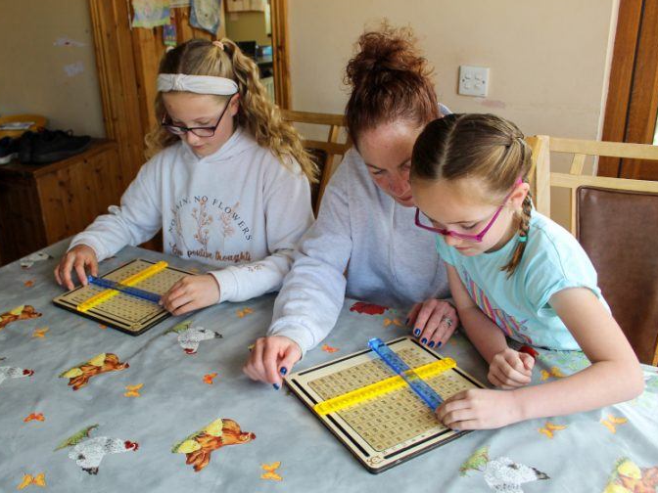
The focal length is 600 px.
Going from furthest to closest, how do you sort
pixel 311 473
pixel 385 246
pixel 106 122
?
pixel 106 122, pixel 385 246, pixel 311 473

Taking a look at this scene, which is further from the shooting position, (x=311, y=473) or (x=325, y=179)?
(x=325, y=179)

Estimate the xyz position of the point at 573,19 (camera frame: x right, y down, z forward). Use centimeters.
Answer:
(80, -74, 198)

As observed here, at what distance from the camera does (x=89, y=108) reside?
285 cm

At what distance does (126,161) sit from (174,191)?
1324 millimetres

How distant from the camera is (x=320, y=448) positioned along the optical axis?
83cm

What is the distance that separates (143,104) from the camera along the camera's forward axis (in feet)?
8.89

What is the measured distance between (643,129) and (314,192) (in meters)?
1.13

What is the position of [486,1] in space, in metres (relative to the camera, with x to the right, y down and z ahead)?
(0.54, -0.85, 2.09)

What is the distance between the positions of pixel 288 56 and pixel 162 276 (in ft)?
4.90

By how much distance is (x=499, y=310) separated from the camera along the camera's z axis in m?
1.05

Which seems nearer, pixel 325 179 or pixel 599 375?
pixel 599 375

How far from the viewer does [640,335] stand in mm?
1344

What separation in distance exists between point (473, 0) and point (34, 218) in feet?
6.54

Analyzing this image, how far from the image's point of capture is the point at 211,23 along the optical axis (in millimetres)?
2837

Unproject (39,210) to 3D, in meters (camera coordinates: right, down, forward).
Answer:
(-1.24, -0.15, 2.57)

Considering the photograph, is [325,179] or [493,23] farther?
[493,23]

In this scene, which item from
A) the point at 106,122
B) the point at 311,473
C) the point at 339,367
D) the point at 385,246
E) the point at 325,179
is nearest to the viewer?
the point at 311,473

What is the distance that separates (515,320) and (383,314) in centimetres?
26

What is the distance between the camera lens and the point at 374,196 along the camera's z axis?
129 cm

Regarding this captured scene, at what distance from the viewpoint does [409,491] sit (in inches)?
29.5

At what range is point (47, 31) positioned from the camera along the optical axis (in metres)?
2.78

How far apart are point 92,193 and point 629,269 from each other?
2294 millimetres
